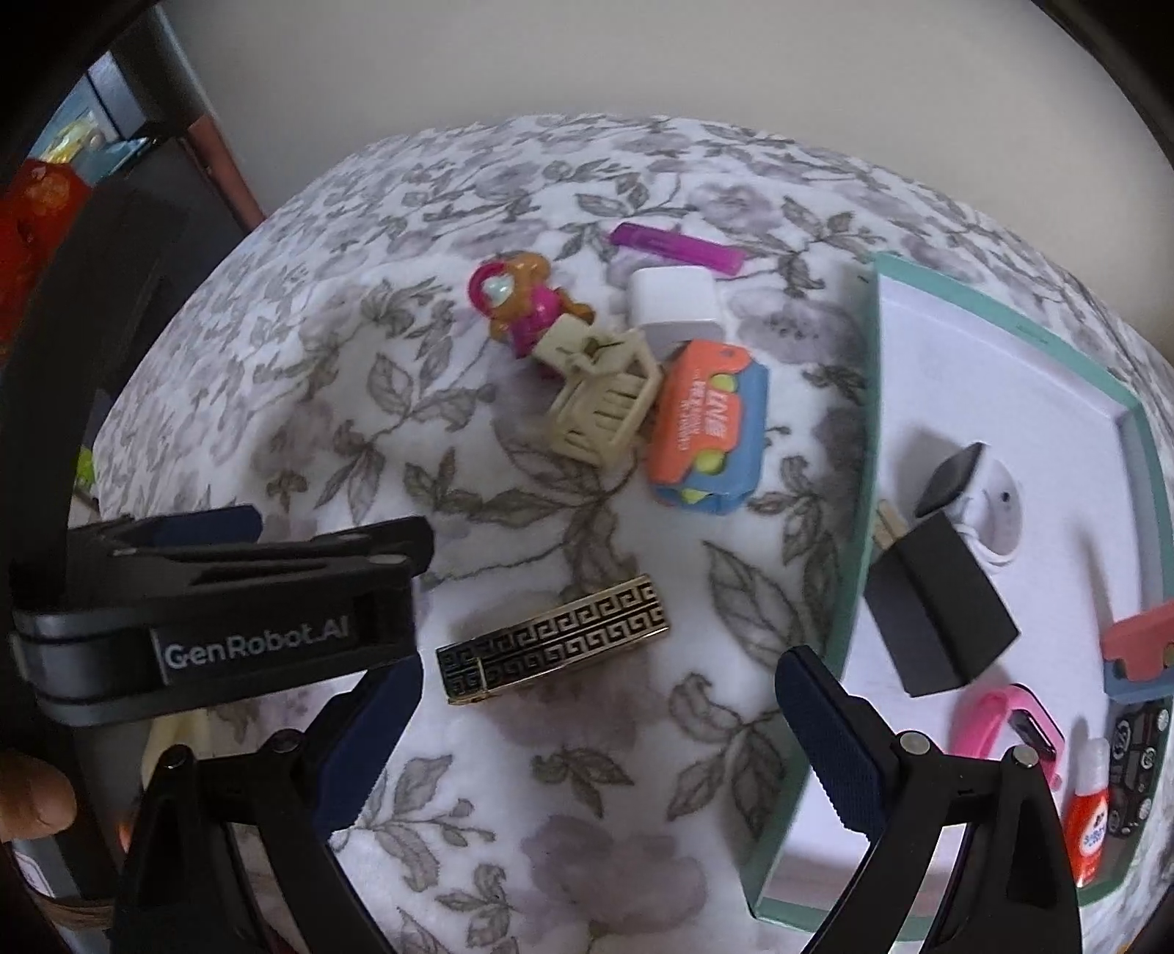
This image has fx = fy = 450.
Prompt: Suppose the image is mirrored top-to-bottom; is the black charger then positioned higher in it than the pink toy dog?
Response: yes

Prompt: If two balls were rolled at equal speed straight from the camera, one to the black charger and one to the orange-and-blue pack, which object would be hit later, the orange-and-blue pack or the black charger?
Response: the orange-and-blue pack

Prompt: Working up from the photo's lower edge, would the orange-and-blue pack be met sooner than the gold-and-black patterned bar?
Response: no

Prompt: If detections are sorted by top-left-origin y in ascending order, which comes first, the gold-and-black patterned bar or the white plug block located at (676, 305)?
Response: the white plug block

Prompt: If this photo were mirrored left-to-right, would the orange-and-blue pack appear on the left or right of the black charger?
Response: right

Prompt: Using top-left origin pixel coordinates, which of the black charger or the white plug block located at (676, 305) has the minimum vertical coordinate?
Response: the white plug block

